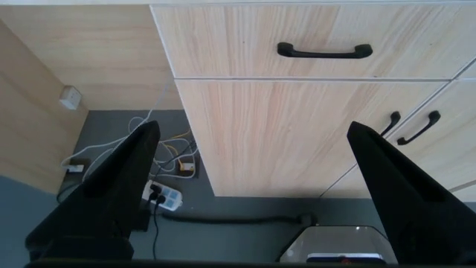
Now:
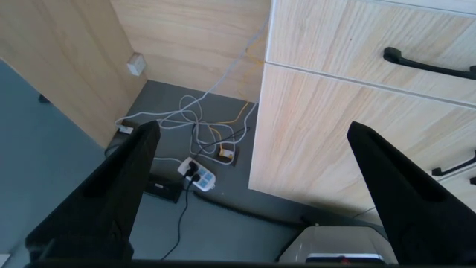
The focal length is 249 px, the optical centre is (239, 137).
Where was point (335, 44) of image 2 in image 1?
[232, 49]
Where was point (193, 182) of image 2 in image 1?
[159, 205]
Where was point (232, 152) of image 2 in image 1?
[192, 164]
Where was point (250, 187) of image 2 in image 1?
[216, 194]
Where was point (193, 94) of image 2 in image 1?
[140, 115]
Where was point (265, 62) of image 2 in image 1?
[175, 79]
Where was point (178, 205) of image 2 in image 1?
[148, 232]
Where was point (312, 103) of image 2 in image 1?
[236, 106]
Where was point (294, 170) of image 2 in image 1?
[249, 170]
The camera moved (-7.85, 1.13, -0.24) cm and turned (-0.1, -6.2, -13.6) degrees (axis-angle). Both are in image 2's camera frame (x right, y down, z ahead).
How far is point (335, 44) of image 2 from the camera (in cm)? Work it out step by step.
Same point in image 1: (232, 49)
Lens distortion: small
Without the rotation = (232, 49) rotated by (0.1, 6.2, 13.6) degrees = (280, 52)
Disparity in x = 280 - 335 = -55 px
Pixels from centre = 280 - 239 = 41 px
Depth = (focal length * move right - pixels from centre * move ahead) / disparity = (249 * (-7.85) - 41 * (-0.24)) / (-55) = (-1954.65 - (-9.84)) / (-55) = -1944.81 / (-55) = 35.4 cm
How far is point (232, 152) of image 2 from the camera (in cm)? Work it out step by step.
Same point in image 1: (192, 164)
Lens distortion: small
Without the rotation = (192, 164) rotated by (0.1, 6.2, 13.6) degrees = (214, 155)
Disparity in x = 214 - 232 = -18 px
Pixels from centre = 214 - 239 = -25 px
Depth = (focal length * move right - pixels from centre * move ahead) / disparity = (249 * (-7.85) - (-25) * (-0.24)) / (-18) = (-1954.65 - 6) / (-18) = -1960.65 / (-18) = 108.9 cm
